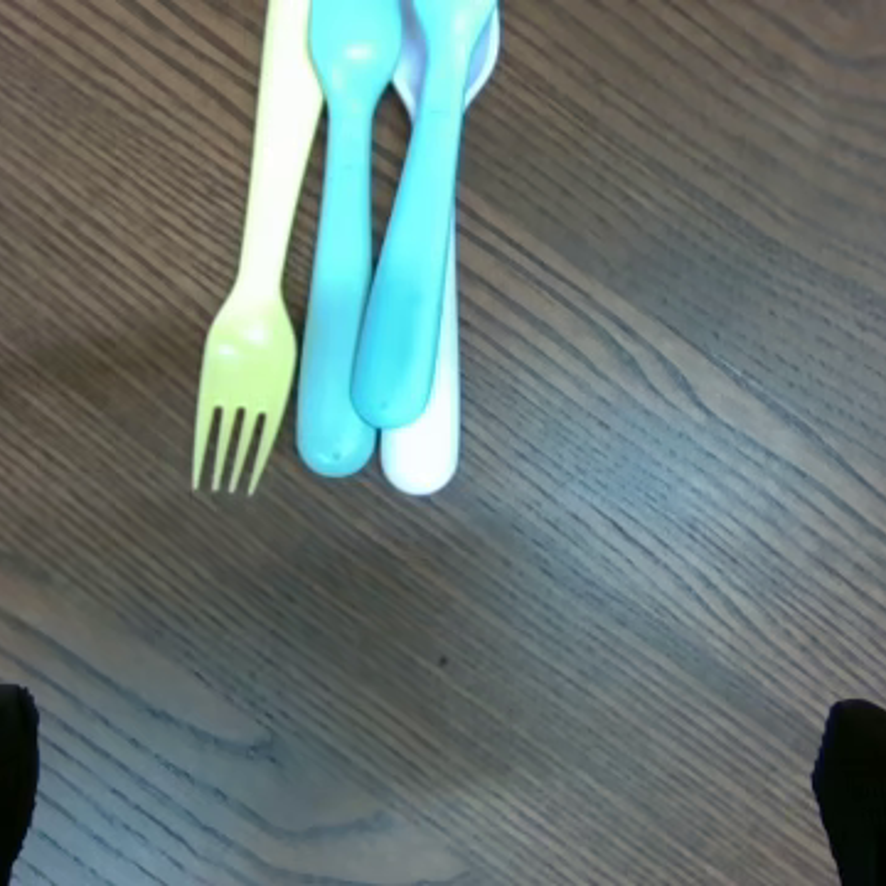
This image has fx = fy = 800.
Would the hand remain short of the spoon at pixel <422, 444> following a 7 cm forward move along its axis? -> yes
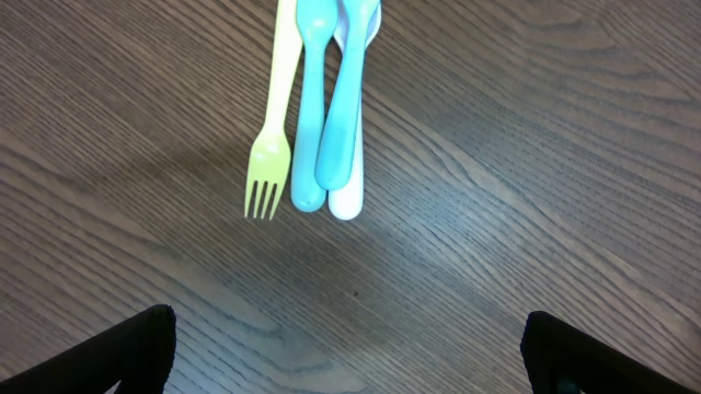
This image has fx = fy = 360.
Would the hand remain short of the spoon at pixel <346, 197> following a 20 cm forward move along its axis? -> no
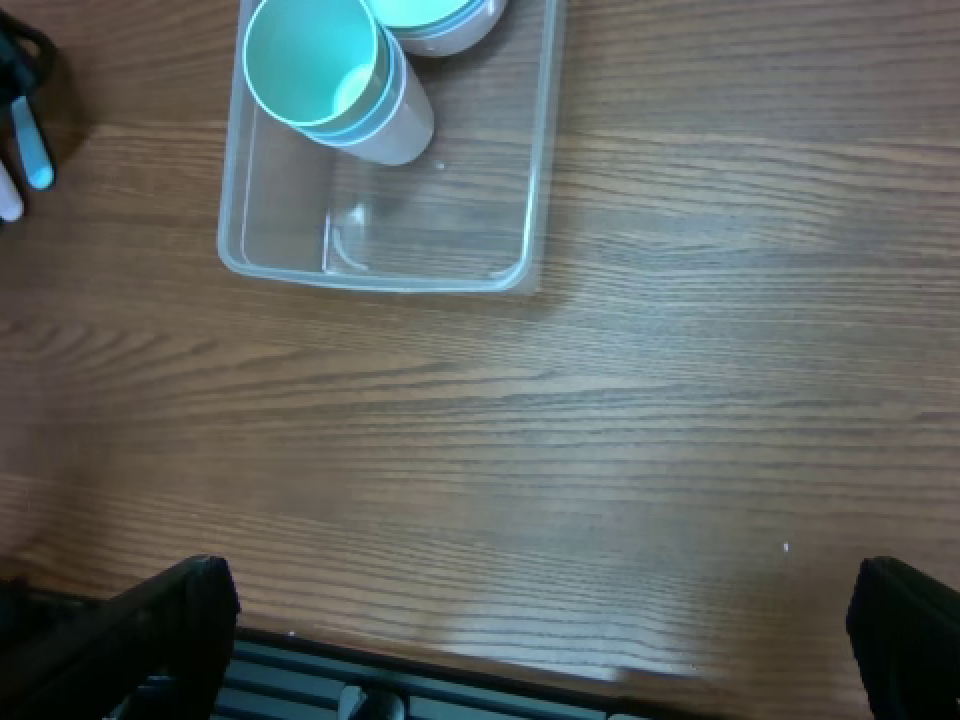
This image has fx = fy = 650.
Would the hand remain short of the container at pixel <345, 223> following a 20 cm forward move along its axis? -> yes
